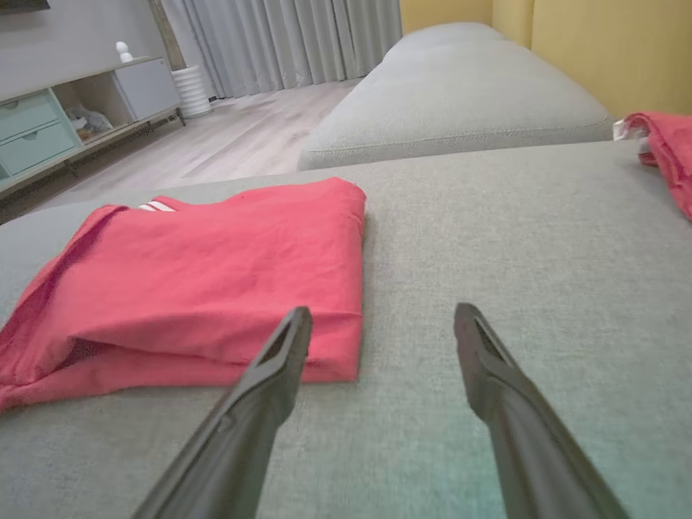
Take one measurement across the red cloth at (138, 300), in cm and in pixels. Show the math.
Physical span: about 19.9 cm
Edges: (12, 314), (361, 277)
Span in pixels = sqrt((361 - 12)^2 + (314 - 277)^2) = 351 px
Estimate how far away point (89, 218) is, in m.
0.245
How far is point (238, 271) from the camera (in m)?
0.193
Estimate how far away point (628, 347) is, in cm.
15.9
